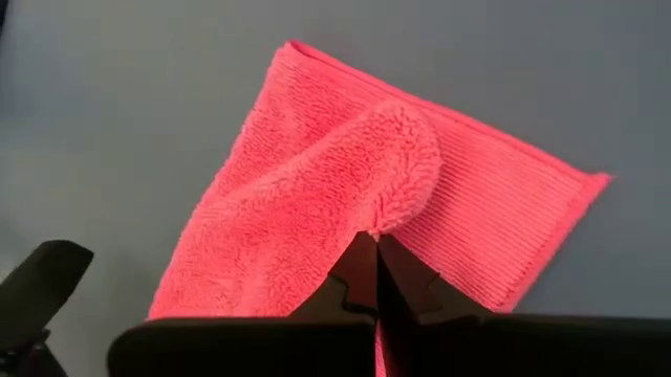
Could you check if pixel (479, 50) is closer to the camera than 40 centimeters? Yes
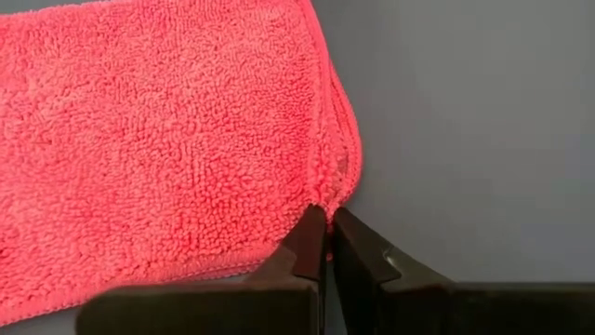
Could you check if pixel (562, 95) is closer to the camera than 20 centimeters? Yes
